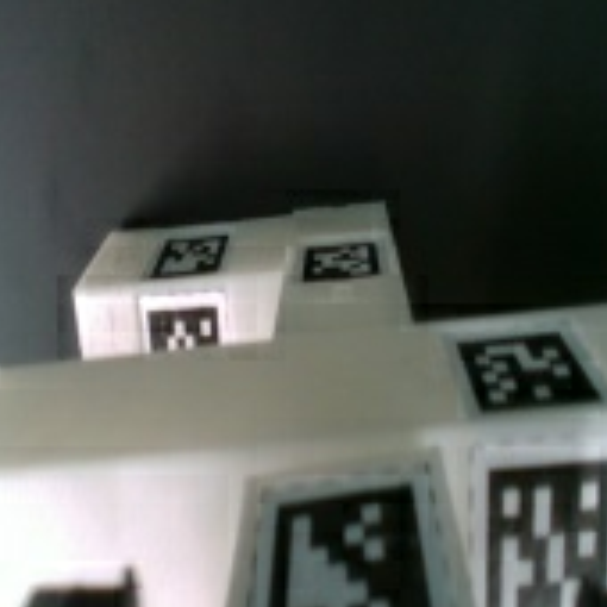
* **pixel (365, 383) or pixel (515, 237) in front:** pixel (365, 383)
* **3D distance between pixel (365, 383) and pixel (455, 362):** 1.6 centimeters
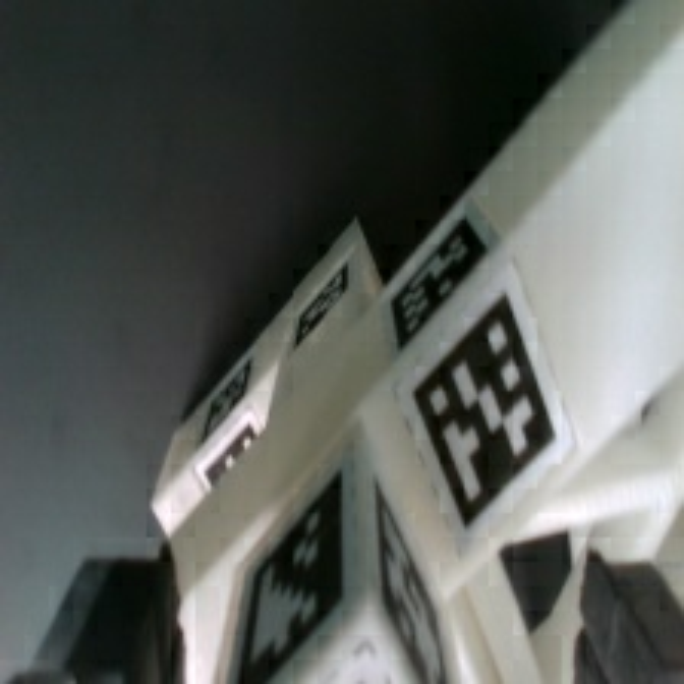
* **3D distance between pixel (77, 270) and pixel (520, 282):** 17.1 centimeters
